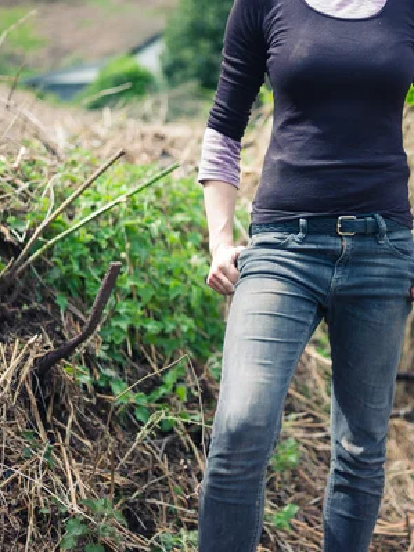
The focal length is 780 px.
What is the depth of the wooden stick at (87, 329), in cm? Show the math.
Opposite edges: (121, 264), (38, 378)
Physical size ≈ 42.0 cm
Size in the image = √((121 - 38)² + (378 - 264)²) = 141 px
Distance from the camera = focal length · physical size / size in the image = 780 · 42.0 / 141 = 232.3 cm
